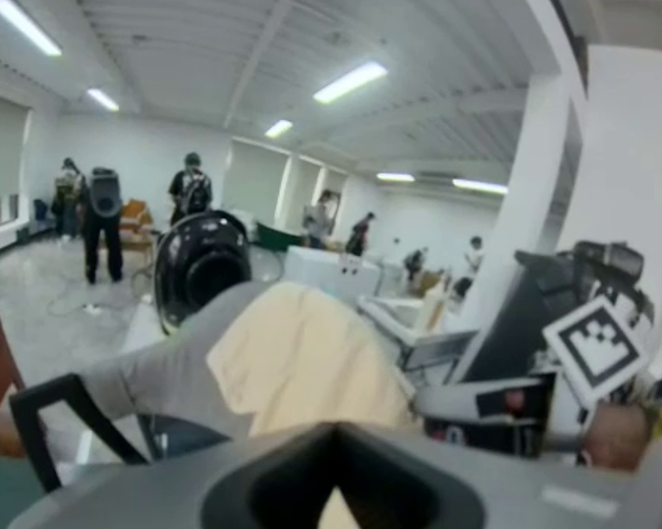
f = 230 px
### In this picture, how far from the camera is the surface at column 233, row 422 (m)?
0.286 m

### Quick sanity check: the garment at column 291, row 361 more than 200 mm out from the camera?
yep

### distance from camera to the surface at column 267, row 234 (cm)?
571.8 cm

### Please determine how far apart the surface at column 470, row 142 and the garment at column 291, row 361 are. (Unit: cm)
417.6 cm

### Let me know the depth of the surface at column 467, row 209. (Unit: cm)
459.6 cm

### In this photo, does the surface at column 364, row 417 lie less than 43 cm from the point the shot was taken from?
yep

